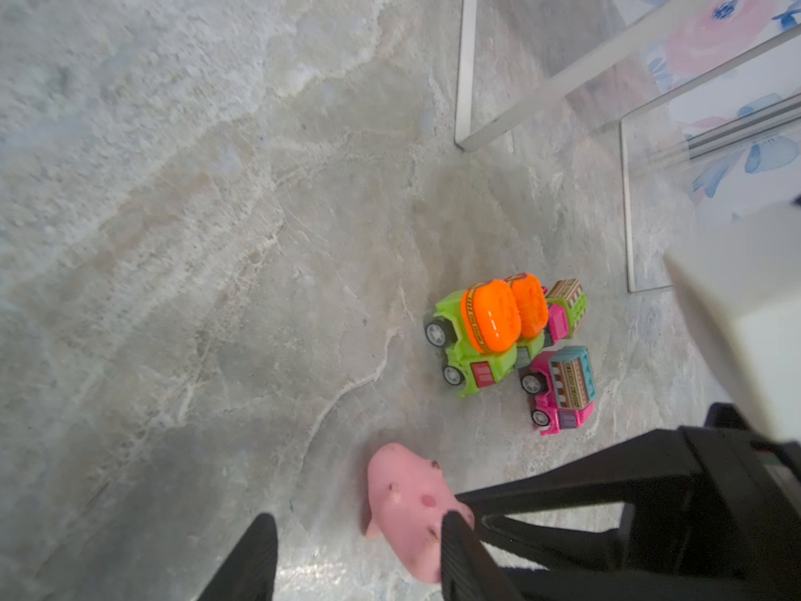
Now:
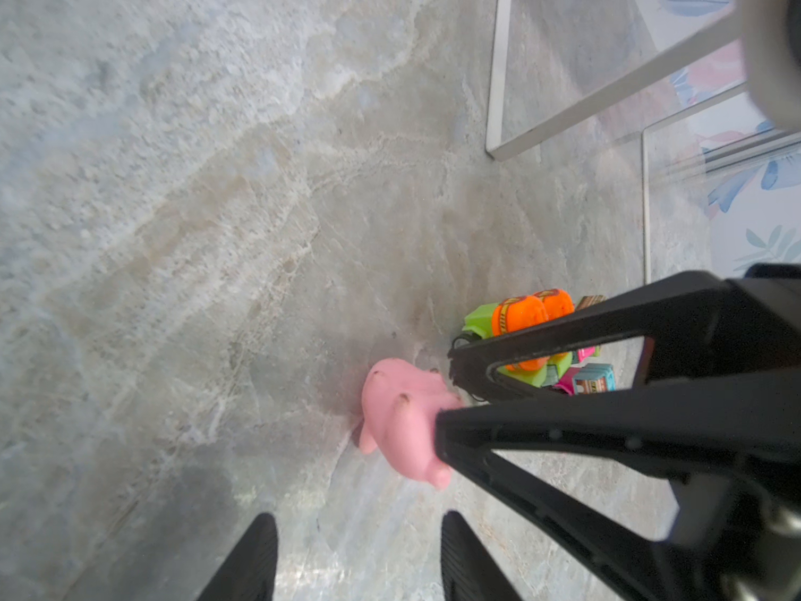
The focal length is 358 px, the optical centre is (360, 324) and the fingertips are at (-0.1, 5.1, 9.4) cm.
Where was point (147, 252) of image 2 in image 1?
[112, 246]
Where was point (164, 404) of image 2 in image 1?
[132, 390]
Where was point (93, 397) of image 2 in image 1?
[62, 384]
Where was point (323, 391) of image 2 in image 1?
[293, 377]
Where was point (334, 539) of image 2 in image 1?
[308, 518]
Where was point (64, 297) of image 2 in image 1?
[30, 290]
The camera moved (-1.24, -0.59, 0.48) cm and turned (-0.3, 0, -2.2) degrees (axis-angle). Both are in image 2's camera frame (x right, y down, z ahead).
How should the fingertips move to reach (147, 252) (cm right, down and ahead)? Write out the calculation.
Same point in image 1: (112, 246)
Lens distortion: small
Corrected for the turn = (112, 246) rotated by (0.3, 0, 2.2) degrees = (115, 235)
Shift in x = 115 - 147 = -32 px
Pixels from centre = 115 - 360 = -245 px
Depth = (focal length · move right - pixels from centre · move ahead) / shift = (358 · (-1.24) - (-245) · 0.48) / (-32) = (-443.92 - (-117.6)) / (-32) = -326.32 / (-32) = 10.2 cm
Right of the camera ≈ -6.1 cm
Down from the camera ≈ -1.9 cm
From the fingertips = (right, down, depth) - fingertips = (-6.1, -1.9, 10.2) - (-0.1, 5.1, 9.4) = (-6.0, -7.0, 0.8) cm
Between the fingers? no
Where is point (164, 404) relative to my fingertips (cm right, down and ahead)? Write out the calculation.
Same point in image 1: (132, 390)
Lens distortion: small
Corrected for the turn = (132, 390) rotated by (0.3, 0, 2.2) degrees = (130, 379)
Shift in x = 130 - 164 = -34 px
Pixels from centre = 130 - 360 = -230 px
Depth = (focal length · move right - pixels from centre · move ahead) / shift = (358 · (-1.24) - (-230) · 0.48) / (-34) = (-443.92 - (-110.4)) / (-34) = -333.52 / (-34) = 9.8 cm
Right of the camera ≈ -5.4 cm
Down from the camera ≈ 2.0 cm
From the fingertips = (right, down, depth) - fingertips = (-5.4, 2.0, 9.8) - (-0.1, 5.1, 9.4) = (-5.3, -3.1, 0.4) cm
Between the fingers? no
